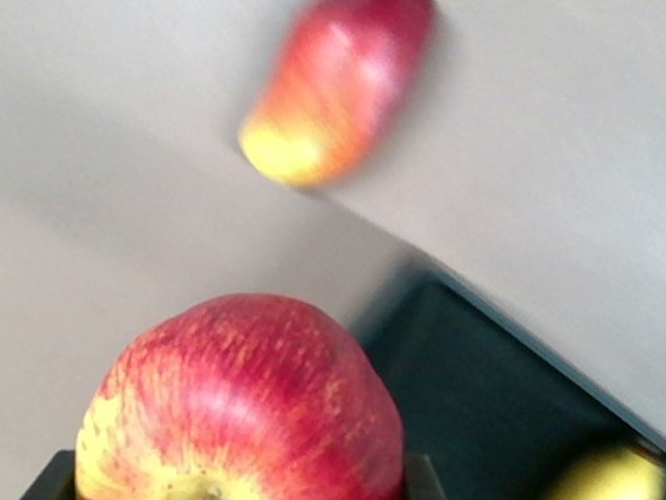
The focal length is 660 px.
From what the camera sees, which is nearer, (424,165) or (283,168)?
(283,168)

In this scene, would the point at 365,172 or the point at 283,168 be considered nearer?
the point at 283,168

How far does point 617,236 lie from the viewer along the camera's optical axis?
370mm

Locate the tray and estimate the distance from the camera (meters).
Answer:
(497, 416), 0.393 meters

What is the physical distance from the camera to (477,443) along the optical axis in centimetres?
39.7

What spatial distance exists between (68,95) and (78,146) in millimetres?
30

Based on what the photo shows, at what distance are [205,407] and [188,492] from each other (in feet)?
0.06

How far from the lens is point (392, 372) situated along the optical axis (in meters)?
0.39

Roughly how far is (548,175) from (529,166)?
0.01 m

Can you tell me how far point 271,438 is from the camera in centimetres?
12.5

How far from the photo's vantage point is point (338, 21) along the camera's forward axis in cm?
30.5

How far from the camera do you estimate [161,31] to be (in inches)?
14.47

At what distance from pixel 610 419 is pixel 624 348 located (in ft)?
0.14

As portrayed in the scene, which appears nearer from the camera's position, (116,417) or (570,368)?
(116,417)

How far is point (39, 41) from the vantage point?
37.4 cm

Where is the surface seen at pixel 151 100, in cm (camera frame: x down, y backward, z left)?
(-8.7, -37.6, 10.6)

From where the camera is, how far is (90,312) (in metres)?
0.40

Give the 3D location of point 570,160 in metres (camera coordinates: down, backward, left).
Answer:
(-0.048, -0.364, -0.127)
